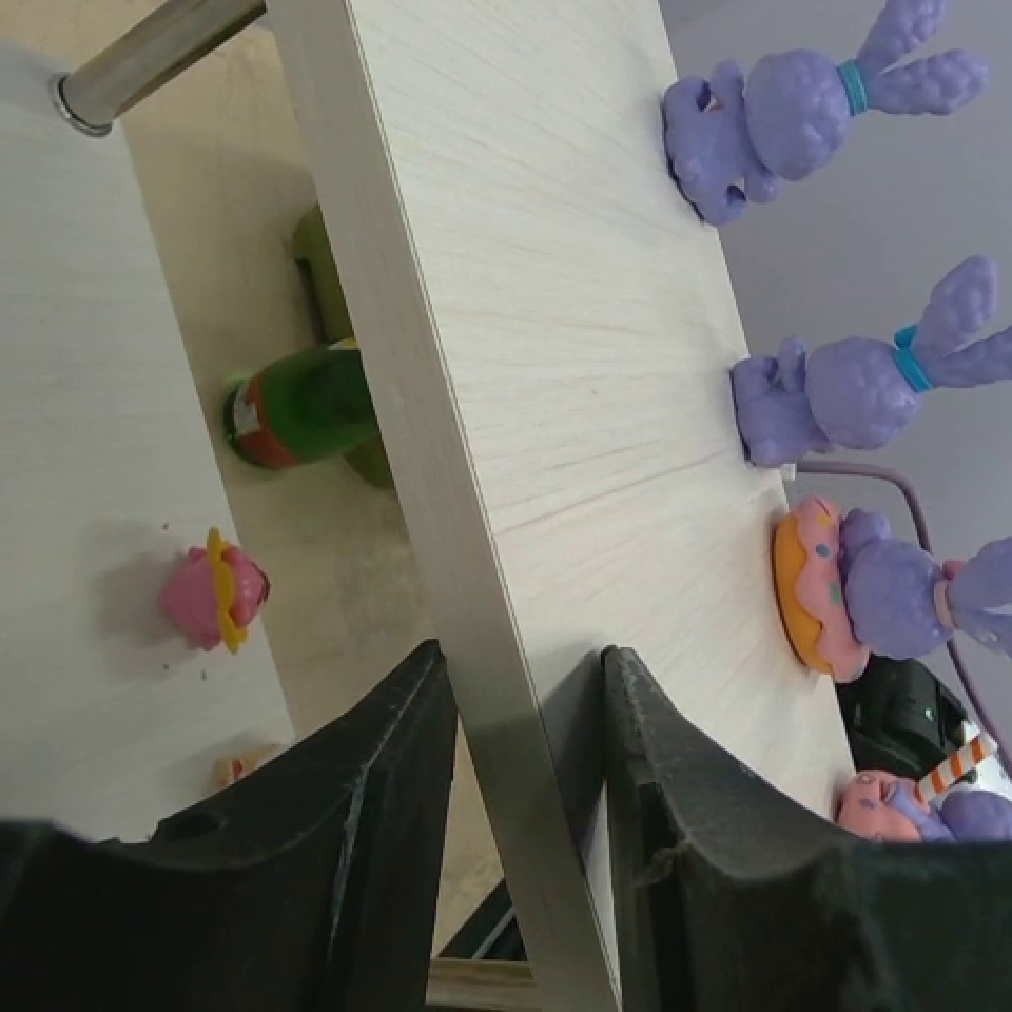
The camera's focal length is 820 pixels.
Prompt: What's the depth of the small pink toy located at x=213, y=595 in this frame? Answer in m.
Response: 0.388 m

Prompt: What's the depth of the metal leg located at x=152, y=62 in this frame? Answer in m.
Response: 0.366 m

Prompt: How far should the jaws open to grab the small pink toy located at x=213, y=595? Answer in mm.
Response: 43 mm

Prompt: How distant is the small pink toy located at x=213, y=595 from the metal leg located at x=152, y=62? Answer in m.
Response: 0.244 m

